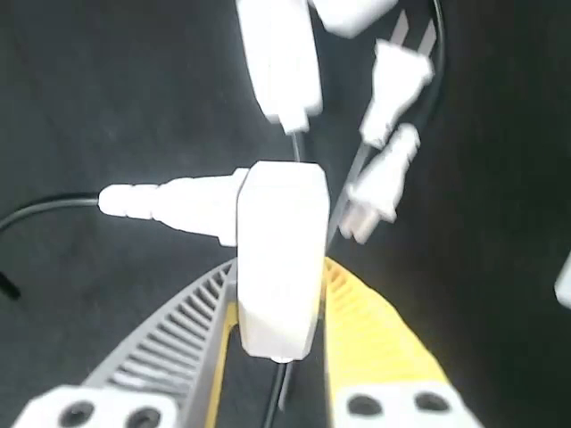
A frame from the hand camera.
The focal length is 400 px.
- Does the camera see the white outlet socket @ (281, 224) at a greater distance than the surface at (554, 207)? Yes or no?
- no
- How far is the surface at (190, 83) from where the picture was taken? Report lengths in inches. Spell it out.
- eight inches
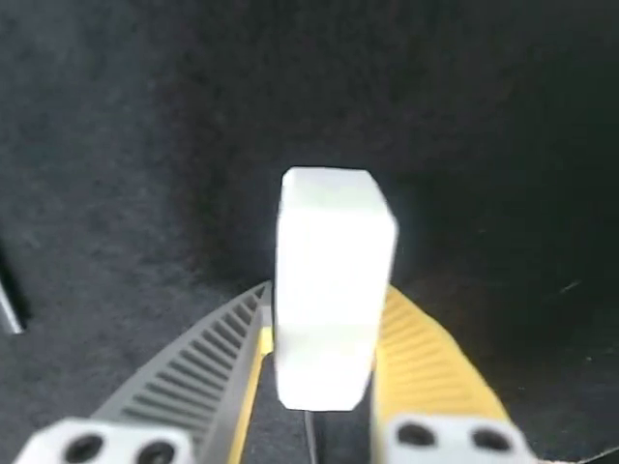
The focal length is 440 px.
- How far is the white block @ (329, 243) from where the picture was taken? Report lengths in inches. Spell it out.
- three inches
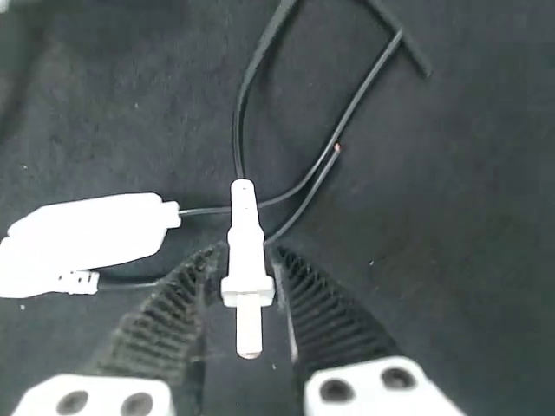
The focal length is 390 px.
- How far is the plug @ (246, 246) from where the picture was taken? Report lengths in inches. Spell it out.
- five inches
